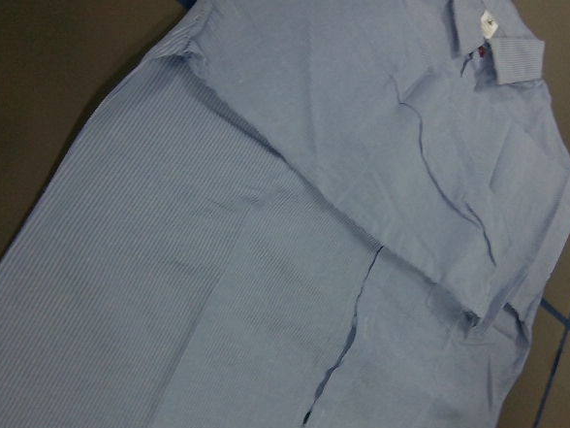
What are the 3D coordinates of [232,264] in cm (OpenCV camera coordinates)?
(-4.0, 3.8, 34.1)

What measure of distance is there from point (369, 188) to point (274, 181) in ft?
0.306

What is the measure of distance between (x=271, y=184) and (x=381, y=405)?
245 millimetres

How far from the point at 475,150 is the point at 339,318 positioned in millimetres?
241

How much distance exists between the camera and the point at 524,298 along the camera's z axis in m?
0.542

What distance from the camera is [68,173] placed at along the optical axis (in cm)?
27.4

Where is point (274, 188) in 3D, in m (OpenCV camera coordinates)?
(-0.008, -0.020, 0.353)

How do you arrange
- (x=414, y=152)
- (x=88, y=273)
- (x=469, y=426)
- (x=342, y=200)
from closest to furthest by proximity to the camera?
(x=88, y=273)
(x=342, y=200)
(x=414, y=152)
(x=469, y=426)

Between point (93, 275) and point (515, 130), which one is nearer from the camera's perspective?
point (93, 275)

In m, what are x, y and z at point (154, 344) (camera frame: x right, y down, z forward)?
(-0.091, 0.091, 0.314)

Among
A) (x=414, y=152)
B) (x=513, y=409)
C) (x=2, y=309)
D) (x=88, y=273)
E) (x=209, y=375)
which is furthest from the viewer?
(x=513, y=409)

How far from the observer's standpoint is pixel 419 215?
43.8 cm

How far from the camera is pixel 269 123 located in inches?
13.47

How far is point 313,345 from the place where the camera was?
0.387 meters

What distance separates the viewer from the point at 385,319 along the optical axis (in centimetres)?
43.1

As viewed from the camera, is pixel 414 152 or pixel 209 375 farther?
pixel 414 152

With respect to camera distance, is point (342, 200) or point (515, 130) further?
point (515, 130)

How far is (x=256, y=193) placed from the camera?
0.344 m

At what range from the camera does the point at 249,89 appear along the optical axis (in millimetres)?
330

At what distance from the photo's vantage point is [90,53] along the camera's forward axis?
0.282 metres

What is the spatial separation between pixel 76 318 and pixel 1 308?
42mm

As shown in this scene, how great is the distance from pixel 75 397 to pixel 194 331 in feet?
0.283

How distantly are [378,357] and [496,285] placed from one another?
7.18 inches
